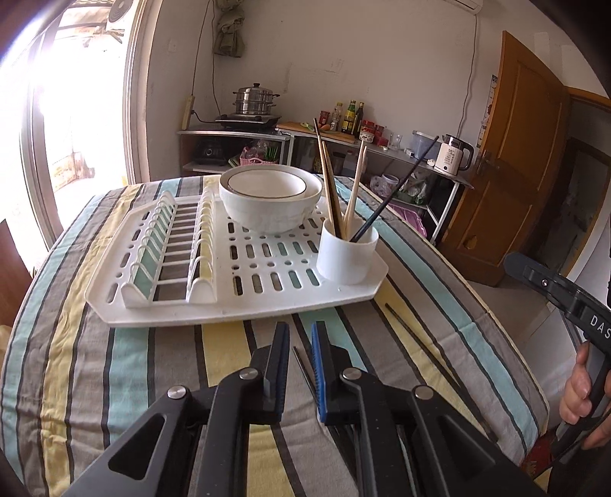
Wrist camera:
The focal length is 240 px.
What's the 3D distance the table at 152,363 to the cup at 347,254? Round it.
About 0.23 m
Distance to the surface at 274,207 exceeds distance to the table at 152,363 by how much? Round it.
About 0.11 m
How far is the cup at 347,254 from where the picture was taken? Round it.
About 0.26 m
